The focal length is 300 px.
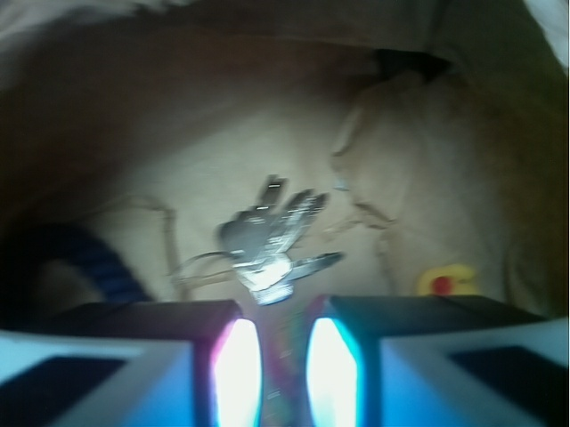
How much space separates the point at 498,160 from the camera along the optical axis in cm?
14.3

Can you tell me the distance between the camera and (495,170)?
0.145 m

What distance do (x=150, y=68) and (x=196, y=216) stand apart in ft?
0.251

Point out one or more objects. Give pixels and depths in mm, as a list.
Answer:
- keys (269,241): 161 mm
- bag (419,178): 161 mm

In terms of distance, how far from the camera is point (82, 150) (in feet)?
0.482

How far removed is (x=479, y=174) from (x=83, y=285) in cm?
22.2

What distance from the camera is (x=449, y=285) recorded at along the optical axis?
0.153 meters

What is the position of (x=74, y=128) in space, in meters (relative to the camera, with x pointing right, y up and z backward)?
(-0.093, 0.042, -0.133)

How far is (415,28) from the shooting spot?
98 mm

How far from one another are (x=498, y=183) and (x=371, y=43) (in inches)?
3.91

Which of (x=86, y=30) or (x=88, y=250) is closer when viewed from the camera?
(x=86, y=30)

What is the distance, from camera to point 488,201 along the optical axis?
15.0cm

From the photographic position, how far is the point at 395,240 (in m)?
0.159

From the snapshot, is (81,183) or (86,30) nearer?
(86,30)

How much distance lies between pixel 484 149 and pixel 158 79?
0.169 metres

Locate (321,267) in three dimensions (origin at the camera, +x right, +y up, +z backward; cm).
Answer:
(2.8, -2.7, -15.9)

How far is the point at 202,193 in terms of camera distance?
0.164m

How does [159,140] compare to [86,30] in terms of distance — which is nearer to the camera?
[86,30]
